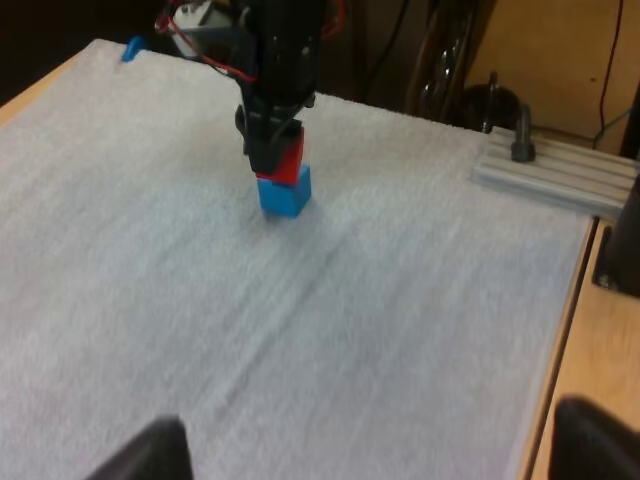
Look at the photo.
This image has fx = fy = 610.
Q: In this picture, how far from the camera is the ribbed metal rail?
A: 23.6 inches
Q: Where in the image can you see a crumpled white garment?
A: no crumpled white garment in this image
